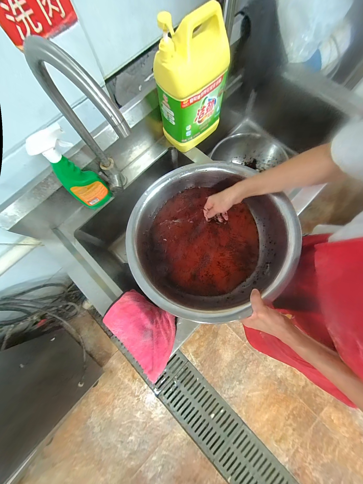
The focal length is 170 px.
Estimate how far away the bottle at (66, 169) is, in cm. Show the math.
Endpoints: (37, 131), (98, 208)
Real span ≈ 27.8 cm
Span in pixels = √((98 - 37)² + (208 - 131)²) = 98 px
Distance = focal length · real span / span in pixels = 170 · 27.8 / 98 = 48.2 cm
